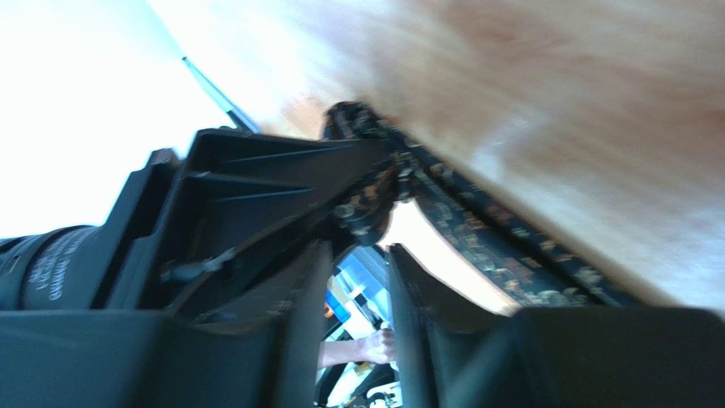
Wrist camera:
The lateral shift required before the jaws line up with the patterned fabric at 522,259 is 5.4 centimeters right.
